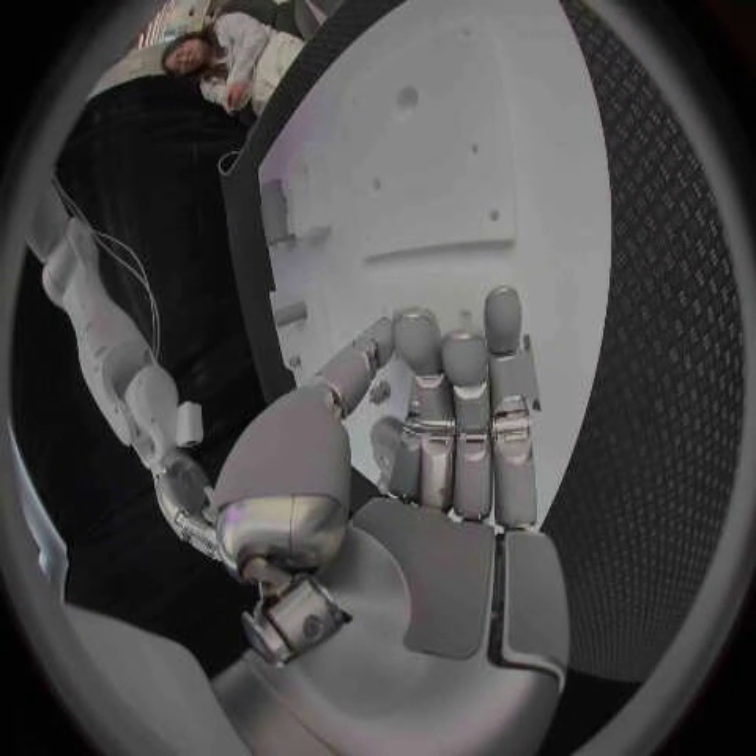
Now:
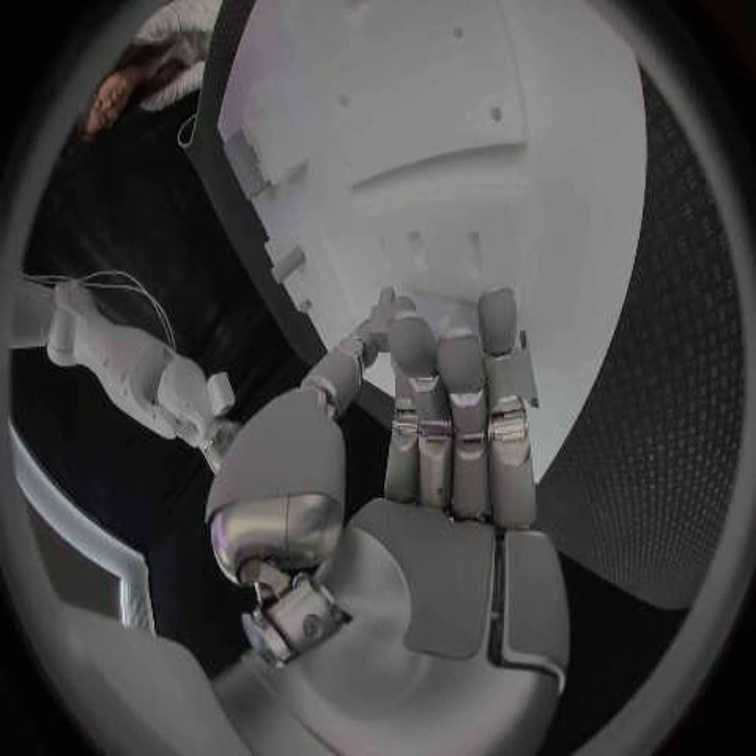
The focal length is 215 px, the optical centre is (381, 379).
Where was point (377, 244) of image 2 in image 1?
[377, 315]
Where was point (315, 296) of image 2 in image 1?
[306, 356]
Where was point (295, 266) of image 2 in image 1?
[294, 319]
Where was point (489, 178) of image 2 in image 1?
[481, 268]
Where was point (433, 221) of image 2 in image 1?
[432, 299]
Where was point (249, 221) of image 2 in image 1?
[260, 268]
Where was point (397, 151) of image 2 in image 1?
[411, 236]
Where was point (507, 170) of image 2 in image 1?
[497, 263]
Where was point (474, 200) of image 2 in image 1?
[468, 285]
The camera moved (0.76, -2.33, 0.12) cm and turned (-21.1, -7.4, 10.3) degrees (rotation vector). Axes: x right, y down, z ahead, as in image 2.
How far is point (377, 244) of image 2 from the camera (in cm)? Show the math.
Same point in image 1: (377, 315)
Lens distortion: too large to triangulate
Depth ≈ 14.6 cm
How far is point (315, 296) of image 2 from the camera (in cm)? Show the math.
Same point in image 1: (306, 356)
Lens distortion: too large to triangulate
Depth ≈ 26.4 cm
